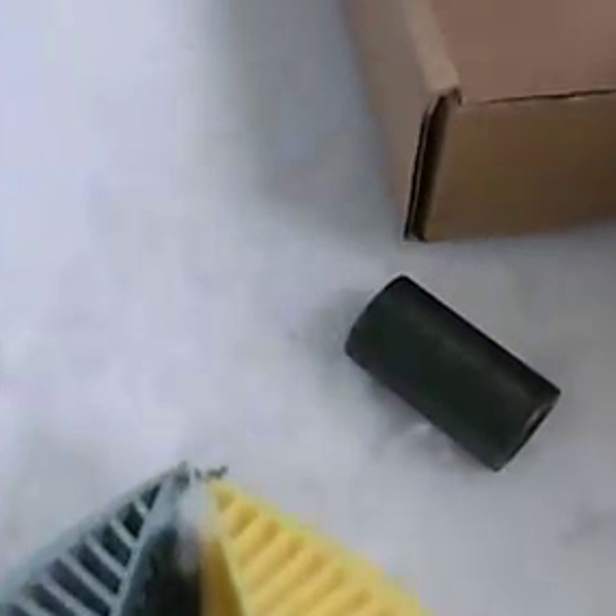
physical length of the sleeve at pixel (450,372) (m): 0.04
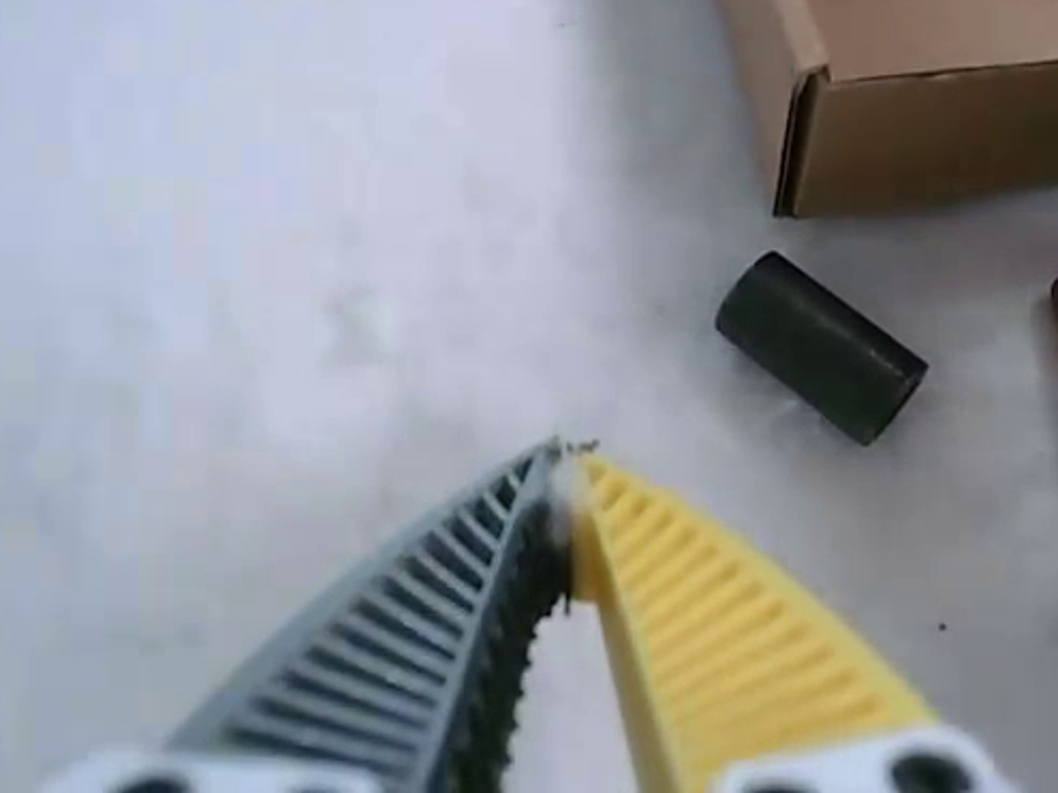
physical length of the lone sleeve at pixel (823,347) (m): 0.04
